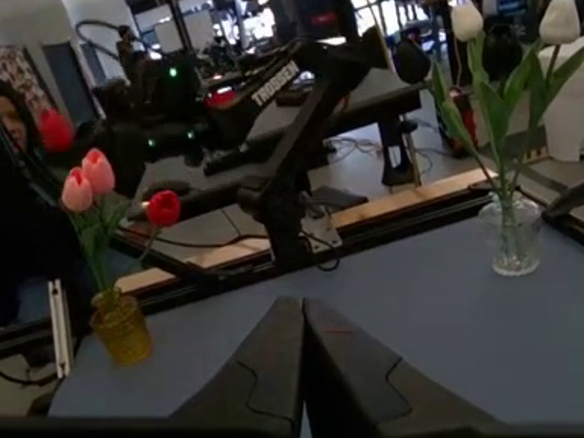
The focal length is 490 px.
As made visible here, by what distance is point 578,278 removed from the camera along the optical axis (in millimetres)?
592

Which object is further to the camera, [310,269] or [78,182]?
[310,269]

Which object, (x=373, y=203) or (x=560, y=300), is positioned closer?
(x=560, y=300)

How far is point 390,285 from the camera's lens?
2.237 feet

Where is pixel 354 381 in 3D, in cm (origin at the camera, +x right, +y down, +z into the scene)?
(0.8, 2.2, 6.8)

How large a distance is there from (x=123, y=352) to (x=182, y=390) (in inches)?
4.91

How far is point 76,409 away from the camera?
1.992 ft

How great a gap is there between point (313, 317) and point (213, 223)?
1050 millimetres

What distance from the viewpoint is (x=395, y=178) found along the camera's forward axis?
3249 millimetres

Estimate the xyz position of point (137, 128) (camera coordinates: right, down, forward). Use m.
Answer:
(-0.193, -0.113, 0.605)

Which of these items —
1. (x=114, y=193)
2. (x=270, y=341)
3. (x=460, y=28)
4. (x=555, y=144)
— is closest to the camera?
(x=270, y=341)

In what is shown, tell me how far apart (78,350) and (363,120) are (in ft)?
2.497

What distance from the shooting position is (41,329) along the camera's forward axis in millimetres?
809

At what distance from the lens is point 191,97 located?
2.146 ft

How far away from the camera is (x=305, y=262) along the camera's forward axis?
0.795 meters

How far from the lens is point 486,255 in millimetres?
690

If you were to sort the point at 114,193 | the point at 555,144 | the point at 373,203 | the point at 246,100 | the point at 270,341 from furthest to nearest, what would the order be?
the point at 555,144 → the point at 373,203 → the point at 246,100 → the point at 114,193 → the point at 270,341

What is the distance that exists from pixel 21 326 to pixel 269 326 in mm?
894

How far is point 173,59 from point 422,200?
481mm

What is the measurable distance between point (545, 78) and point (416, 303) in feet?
0.958

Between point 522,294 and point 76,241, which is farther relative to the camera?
point 76,241

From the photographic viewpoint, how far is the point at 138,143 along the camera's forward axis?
587 millimetres

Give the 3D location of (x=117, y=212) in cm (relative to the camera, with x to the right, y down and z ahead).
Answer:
(-20.5, -0.7, 56.4)
